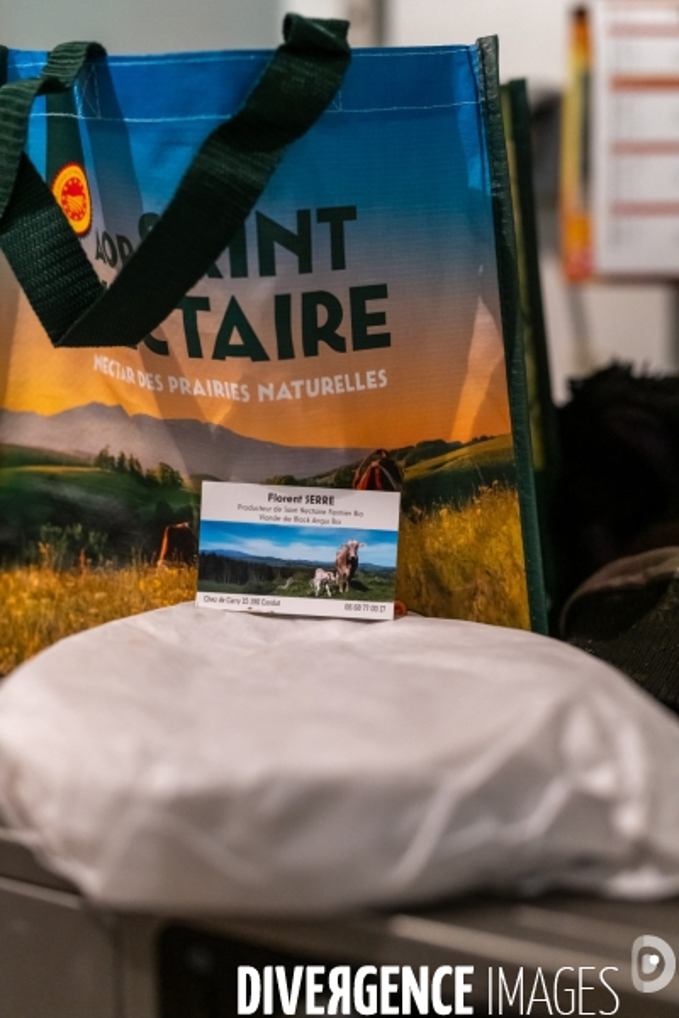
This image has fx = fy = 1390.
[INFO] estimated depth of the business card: 60 cm
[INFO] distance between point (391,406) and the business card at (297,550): 7 cm
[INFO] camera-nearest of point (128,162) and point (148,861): point (148,861)
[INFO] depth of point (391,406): 60 cm
